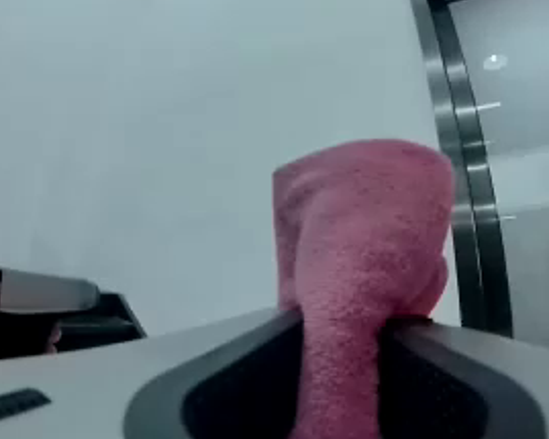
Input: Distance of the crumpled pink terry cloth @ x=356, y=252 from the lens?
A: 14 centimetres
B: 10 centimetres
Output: B
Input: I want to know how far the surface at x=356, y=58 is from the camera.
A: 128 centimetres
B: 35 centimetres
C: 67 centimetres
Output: A
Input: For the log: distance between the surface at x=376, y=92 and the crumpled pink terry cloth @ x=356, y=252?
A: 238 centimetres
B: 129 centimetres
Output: B
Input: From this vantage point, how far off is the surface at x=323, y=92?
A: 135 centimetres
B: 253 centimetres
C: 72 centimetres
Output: A
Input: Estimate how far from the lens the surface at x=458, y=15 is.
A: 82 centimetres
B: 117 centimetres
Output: B
